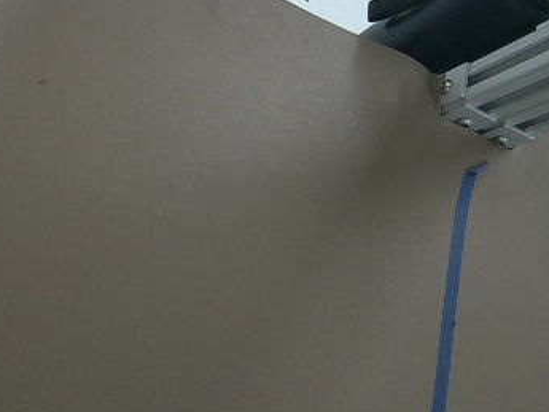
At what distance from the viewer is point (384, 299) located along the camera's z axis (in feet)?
1.474

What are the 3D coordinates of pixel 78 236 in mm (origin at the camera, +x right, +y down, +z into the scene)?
(-97, 15, 364)

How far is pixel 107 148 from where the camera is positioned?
38.1 centimetres

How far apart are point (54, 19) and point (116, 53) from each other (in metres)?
0.037

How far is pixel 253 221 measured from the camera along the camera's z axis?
416 millimetres

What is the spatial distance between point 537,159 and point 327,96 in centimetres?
17.5

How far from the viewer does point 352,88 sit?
1.548 feet

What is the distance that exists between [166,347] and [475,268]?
0.218 meters

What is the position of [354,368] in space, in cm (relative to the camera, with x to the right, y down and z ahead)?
(4.4, 9.1, 42.8)

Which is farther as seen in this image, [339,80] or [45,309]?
[339,80]

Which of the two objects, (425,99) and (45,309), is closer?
(45,309)

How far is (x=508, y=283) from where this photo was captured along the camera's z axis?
1.647 feet

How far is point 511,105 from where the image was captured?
47.6cm

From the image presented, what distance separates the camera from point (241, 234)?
0.410 metres

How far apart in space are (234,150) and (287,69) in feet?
0.221

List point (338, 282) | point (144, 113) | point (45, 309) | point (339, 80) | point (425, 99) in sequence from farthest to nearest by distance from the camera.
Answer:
1. point (425, 99)
2. point (339, 80)
3. point (338, 282)
4. point (144, 113)
5. point (45, 309)

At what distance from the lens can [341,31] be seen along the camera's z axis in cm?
47.7

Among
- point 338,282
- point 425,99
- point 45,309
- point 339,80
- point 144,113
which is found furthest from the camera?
point 425,99

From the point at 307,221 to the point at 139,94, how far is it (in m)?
0.122

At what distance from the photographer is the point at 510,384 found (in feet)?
1.588

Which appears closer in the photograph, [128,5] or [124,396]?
[124,396]

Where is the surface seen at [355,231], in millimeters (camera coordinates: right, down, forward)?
(48, 15, 450)
